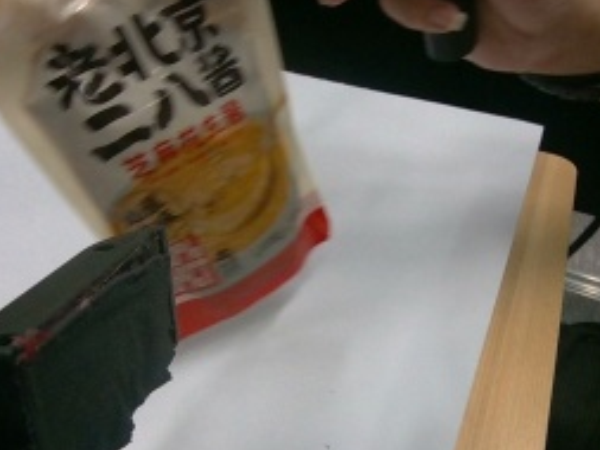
Guess how far the pouch @ <176, 150> is from the lens.
It's 18.7 centimeters away.
dist the point at <454, 418> to the point at <466, 368>?
About 3.0 centimeters, straight-line.
Say the depth of the point at <235, 268>.
21.9 centimeters or so.
Measure how far the point at <375, 221> and the pouch @ <176, 150> are from each other.
Straight line: 18.7 centimeters.
